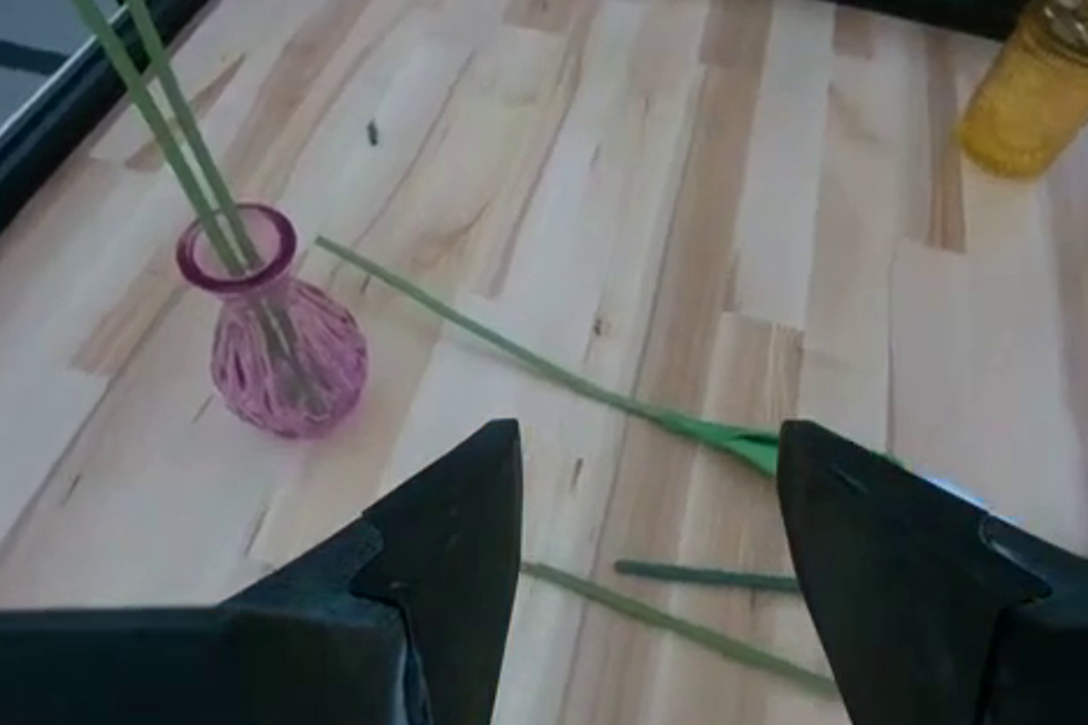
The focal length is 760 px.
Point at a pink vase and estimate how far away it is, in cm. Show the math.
Location: (287, 340)
Edge pixels: (215, 347), (331, 300)
Size in pixels = √((331 - 215)² + (347 - 300)²) = 125 px
Actual size ≈ 4.5 cm
Distance from the camera = focal length × actual size / size in pixels = 760 × 4.5 / 125 = 27.4 cm
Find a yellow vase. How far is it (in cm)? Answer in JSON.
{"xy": [1077, 42], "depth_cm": 39.5}
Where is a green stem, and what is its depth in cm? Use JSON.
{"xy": [717, 642], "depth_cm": 29.8}
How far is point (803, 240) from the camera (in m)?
0.42
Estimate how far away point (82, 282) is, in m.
0.36
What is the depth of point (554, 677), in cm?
28.8
